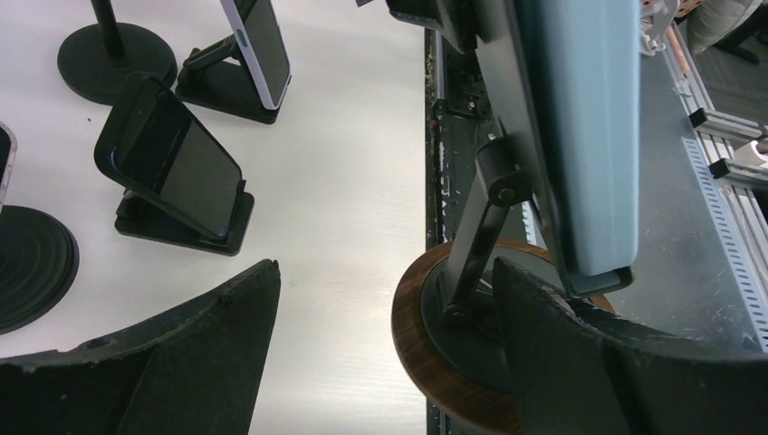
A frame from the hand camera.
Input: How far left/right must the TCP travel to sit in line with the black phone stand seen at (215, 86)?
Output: Left: 20.1 cm
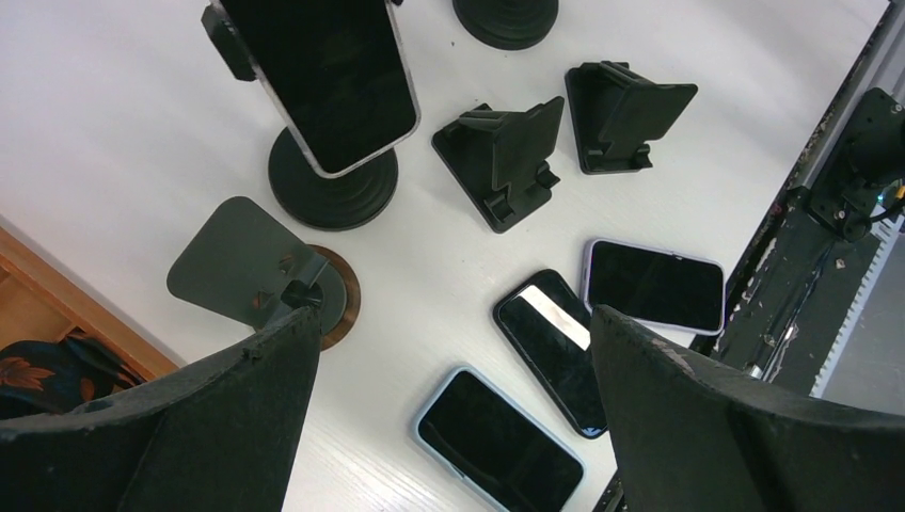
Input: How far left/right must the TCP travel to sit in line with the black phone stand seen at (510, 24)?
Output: Right: 5.6 cm
